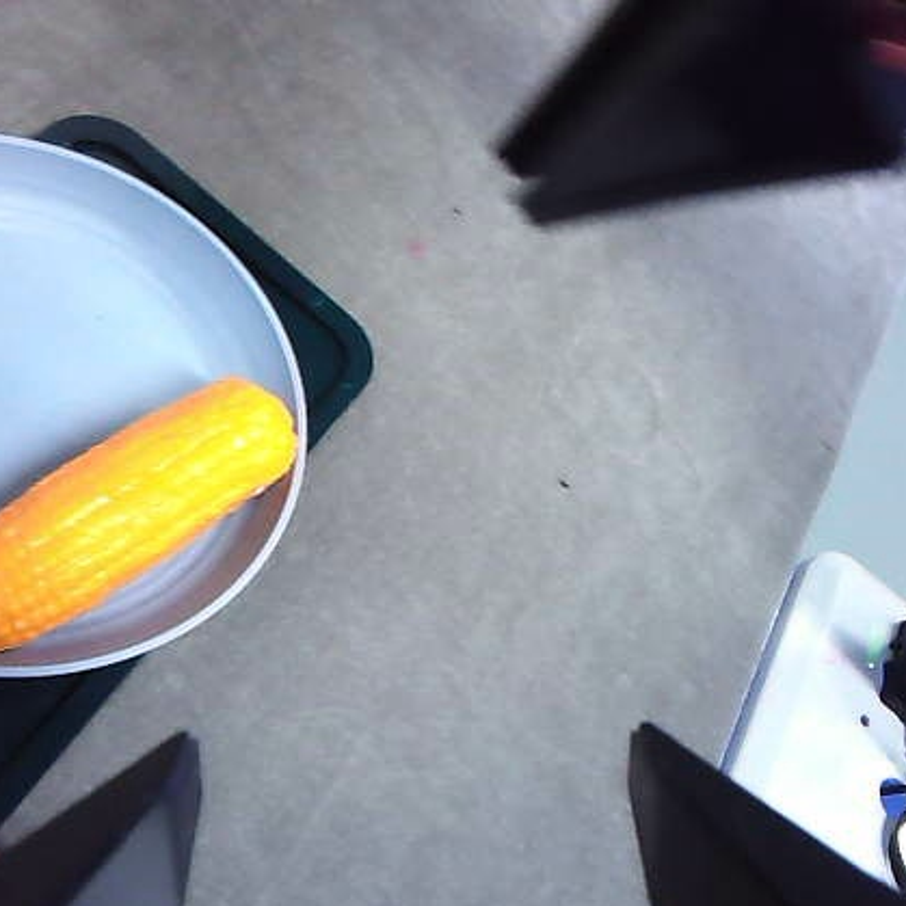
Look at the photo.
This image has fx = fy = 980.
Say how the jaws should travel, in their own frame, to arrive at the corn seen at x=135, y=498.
left: 9.5 centimetres, then down: 3.6 centimetres, then forward: 20.3 centimetres
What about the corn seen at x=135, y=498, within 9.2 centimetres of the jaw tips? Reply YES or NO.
NO
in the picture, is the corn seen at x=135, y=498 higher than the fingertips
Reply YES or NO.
YES
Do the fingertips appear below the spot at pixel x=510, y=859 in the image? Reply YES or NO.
NO
